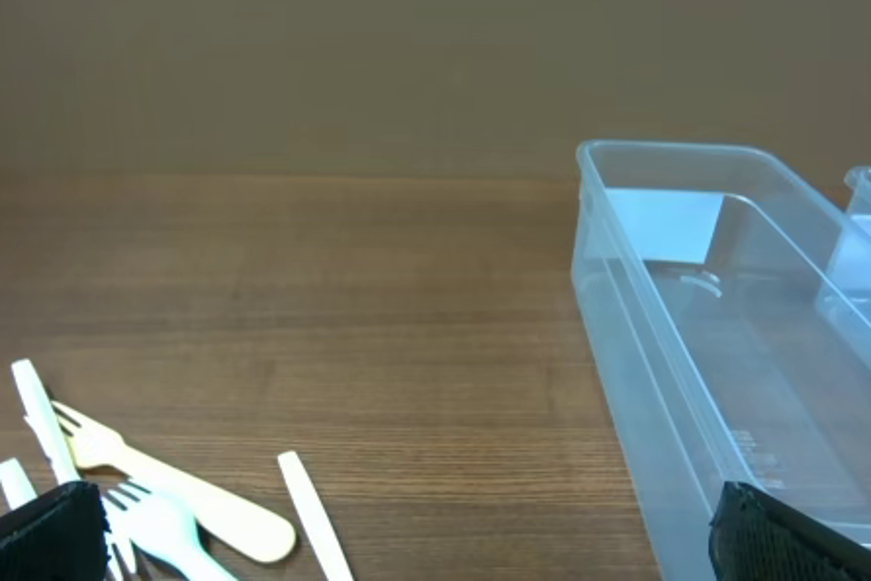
lateral offset of the white fork near (161, 525) from the gripper fingers in cm? Answer: Something like 10.5 cm to the left.
Report the distance the white fork near (161, 525) lies ahead of the fingertips along the gripper's heading. Measure in cm. Answer: 12.5 cm from the fingertips.
